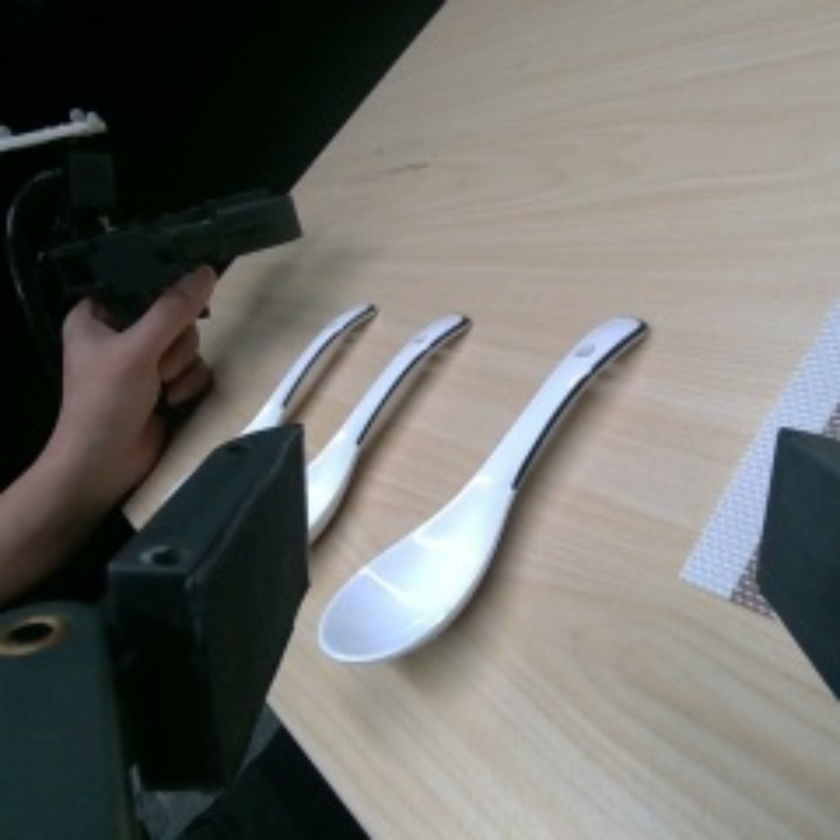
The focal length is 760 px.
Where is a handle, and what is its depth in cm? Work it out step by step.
Position in the image: (617, 334)
Endpoints: (491, 481), (629, 317)
Size in the image = √((629 − 491)² + (481 − 317)²) = 214 px
Real size ≈ 6.7 cm
Distance from the camera = focal length × real size / size in the image = 760 × 6.7 / 214 = 23.8 cm
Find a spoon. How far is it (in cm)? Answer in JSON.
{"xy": [404, 600], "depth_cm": 21.3}
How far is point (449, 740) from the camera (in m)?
0.192
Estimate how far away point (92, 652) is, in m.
0.063
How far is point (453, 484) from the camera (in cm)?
25.2
